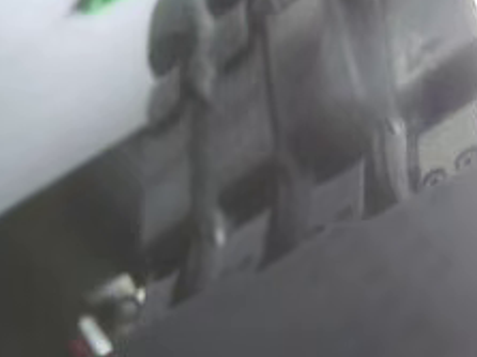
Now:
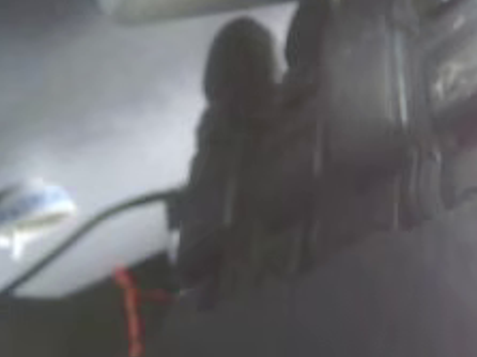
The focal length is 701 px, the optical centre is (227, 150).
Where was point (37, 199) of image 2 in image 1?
out of view
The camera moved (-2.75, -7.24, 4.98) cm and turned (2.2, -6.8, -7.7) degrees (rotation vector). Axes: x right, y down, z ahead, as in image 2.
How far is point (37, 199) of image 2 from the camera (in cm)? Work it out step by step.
In image 1: out of view, so can't triangulate
Estimated depth ≈ 34.3 cm
